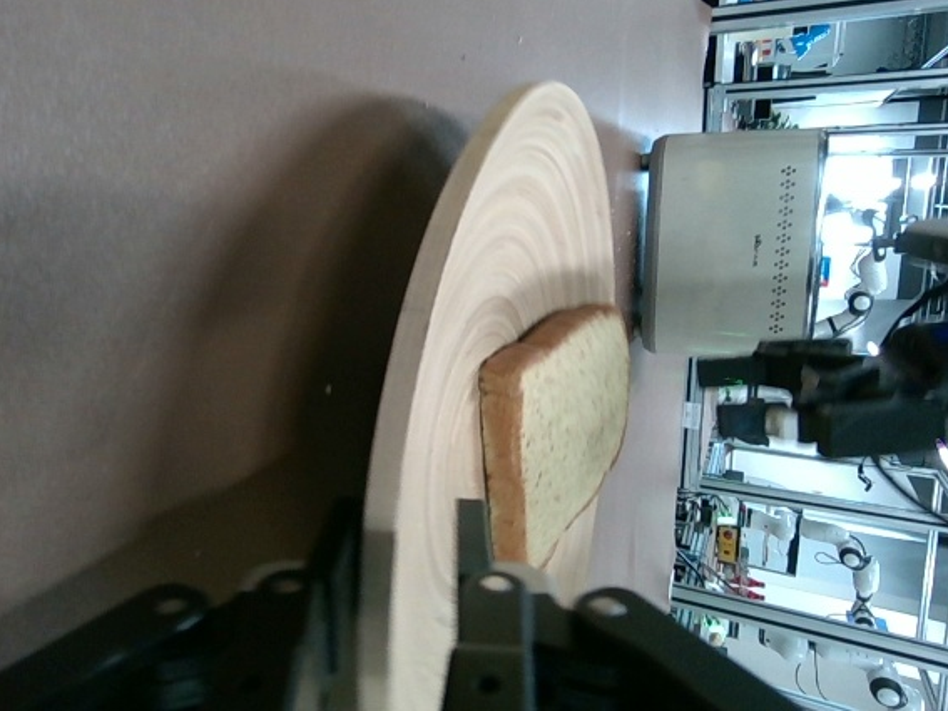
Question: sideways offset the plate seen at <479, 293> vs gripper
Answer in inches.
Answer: right: 0.8 in

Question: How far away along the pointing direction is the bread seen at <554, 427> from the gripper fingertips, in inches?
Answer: ~5.2 in

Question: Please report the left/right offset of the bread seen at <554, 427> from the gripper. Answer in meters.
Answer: right: 0.057 m

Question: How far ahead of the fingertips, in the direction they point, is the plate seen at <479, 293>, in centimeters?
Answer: ~8.2 cm

